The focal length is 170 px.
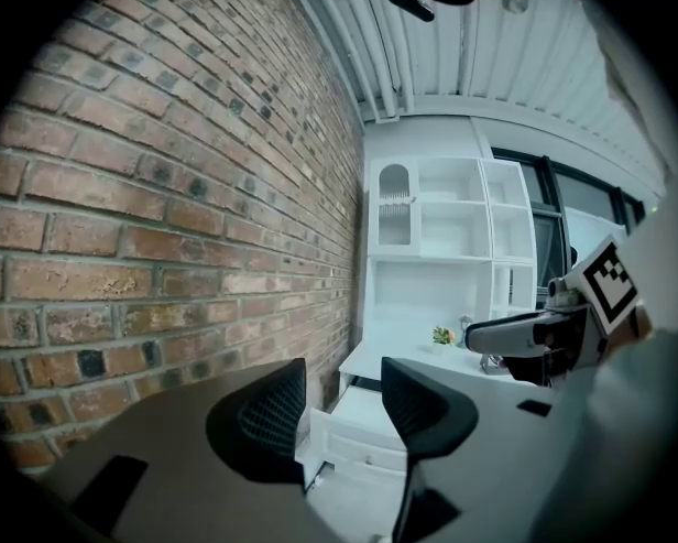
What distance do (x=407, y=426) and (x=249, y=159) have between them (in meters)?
0.511

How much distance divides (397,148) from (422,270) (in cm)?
112.6

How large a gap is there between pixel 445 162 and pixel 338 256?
0.925m

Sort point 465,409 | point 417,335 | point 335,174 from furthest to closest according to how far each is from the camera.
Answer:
point 417,335 > point 335,174 > point 465,409

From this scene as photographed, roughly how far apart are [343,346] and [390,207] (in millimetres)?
918

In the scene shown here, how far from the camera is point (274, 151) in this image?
0.408 metres

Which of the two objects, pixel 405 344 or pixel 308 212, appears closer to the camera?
pixel 308 212

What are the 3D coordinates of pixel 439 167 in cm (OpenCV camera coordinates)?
(67.1, -70.2, 91.9)

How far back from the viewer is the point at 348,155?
38.09 inches

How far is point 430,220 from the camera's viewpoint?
1.051 meters

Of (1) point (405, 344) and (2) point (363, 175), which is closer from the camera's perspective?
(1) point (405, 344)

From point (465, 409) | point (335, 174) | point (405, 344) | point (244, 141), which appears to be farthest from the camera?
point (405, 344)

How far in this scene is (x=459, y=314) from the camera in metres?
1.000

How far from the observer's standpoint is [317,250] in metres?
0.677

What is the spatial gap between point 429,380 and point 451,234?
4.033ft

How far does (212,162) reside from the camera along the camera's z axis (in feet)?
0.838

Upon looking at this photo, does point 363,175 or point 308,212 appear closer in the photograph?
point 308,212

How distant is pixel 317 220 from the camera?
2.176ft

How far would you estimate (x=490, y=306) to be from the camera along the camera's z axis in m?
0.687

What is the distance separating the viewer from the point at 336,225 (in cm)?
84.6

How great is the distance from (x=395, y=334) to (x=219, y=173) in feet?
3.911

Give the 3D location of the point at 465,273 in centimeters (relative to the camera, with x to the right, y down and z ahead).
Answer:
(88.8, 1.0, 101.0)

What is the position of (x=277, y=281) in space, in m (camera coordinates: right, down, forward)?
(-0.177, 0.028, 0.466)
